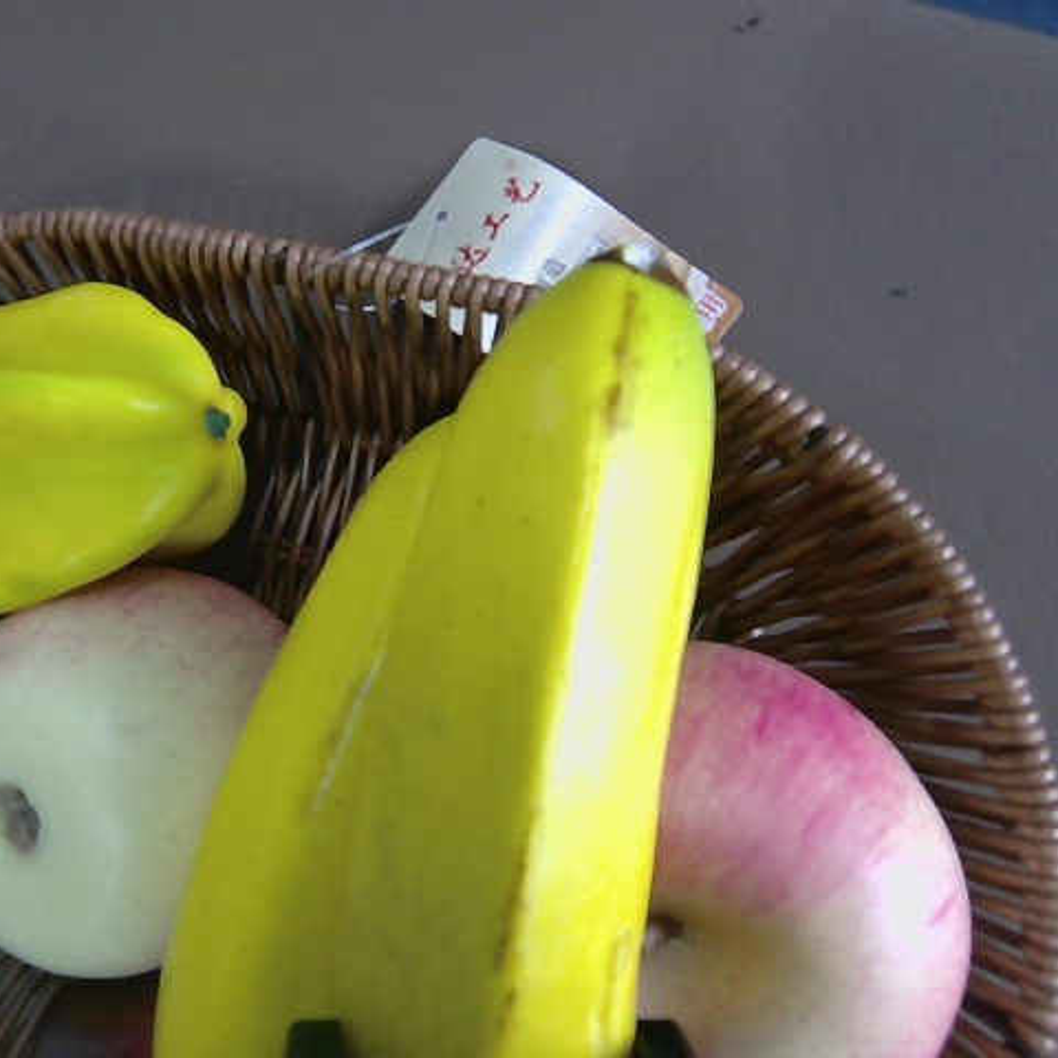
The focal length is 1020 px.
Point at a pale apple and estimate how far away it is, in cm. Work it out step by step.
Location: (82, 732)
Edge pixels: (3, 949), (146, 567)
Size in the image = sqrt((146 - 3)^2 + (949 - 567)^2) = 408 px
Actual size: about 7.8 cm
Distance = focal length * actual size / size in the image = 1020 * 7.8 / 408 = 19.5 cm
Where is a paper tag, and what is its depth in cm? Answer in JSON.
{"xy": [512, 219], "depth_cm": 22.4}
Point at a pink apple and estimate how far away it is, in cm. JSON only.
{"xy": [812, 909], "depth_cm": 14.5}
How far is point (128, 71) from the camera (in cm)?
26.1
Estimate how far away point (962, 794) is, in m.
0.178
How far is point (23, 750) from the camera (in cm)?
18.6
